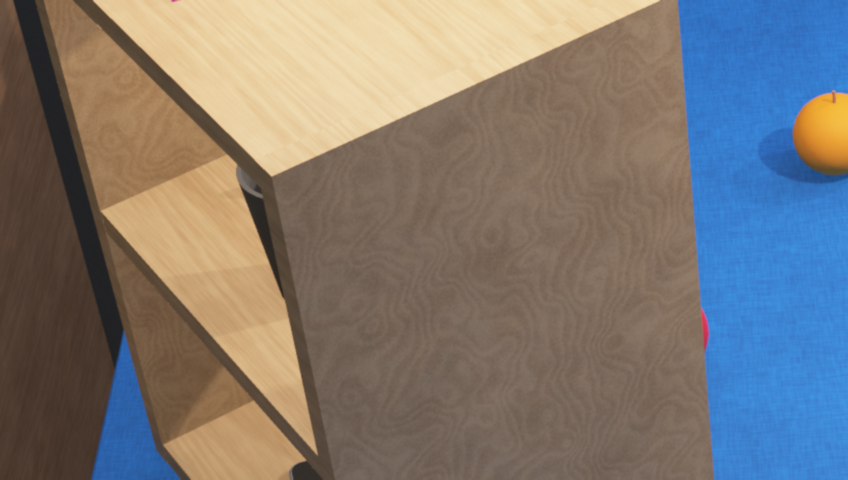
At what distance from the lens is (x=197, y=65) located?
1.27 meters

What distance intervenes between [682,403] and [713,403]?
21.2 cm

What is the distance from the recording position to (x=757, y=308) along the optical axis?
5.619 ft

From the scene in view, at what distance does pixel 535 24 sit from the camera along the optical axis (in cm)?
126.4

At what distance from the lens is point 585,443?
140.6 centimetres

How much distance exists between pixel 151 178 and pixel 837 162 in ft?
1.78

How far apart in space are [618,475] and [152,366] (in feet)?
1.15

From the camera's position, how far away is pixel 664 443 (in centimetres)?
144.4

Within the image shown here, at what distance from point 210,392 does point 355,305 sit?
1.364ft

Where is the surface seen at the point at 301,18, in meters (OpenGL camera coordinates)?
(-0.066, 0.119, -1.297)

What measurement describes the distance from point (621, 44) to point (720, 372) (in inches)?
17.88

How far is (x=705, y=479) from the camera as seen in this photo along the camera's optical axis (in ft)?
4.86

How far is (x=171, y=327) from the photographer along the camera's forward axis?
5.271 ft

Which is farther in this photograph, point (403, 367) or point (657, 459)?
point (657, 459)

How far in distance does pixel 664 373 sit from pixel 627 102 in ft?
0.65

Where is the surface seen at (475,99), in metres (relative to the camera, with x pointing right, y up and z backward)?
(0.026, 0.071, -1.232)

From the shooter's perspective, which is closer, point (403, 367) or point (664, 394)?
point (403, 367)

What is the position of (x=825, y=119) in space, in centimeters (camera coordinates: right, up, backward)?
(29.6, 8.9, -178.7)

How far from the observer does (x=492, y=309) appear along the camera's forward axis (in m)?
1.31

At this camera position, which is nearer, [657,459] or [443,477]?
[443,477]

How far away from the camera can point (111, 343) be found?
3120mm
